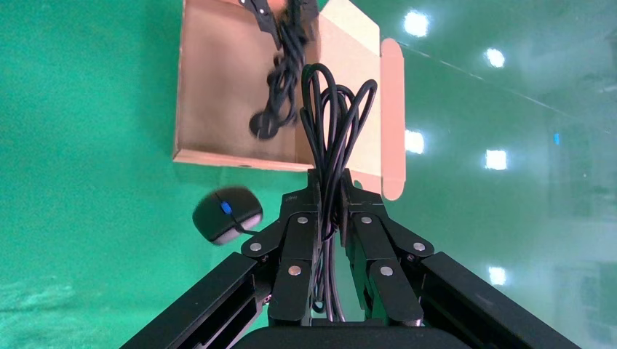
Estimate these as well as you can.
Tell me the distance from the viewpoint to the spot at <438, 151>. Measure in centimeters. No need to be exact. Spell it out. Sixty-three centimetres
Find the distance between the spot at <475, 270> and the camera. Measure in centimeters. No need to be exact. Spell it out. Sixty-five centimetres
Please estimate how far the spot at <527, 119> lies from the spot at <438, 151>. Measure in centimeters. No need to be exact. Spell it out. Thirty-seven centimetres
Compute the depth of the spot at <124, 187> in camera coordinates. Measure in centimeters. No need to be exact. Spell it out. Thirty-six centimetres
Straight-line distance, the spot at <124, 187> to the spot at <60, 334>? Measure in centimeters. No need to be exact. Spell it out. Sixteen centimetres
How far is the spot at <474, 200> located from the spot at <475, 270>? Measure in centimeters. No need to be exact. Spell it out. Fifteen centimetres
How far away does the spot at <474, 200> sit from the point where this was shot? Measure in centimeters. No need to be exact. Spell it out. Sixty-seven centimetres
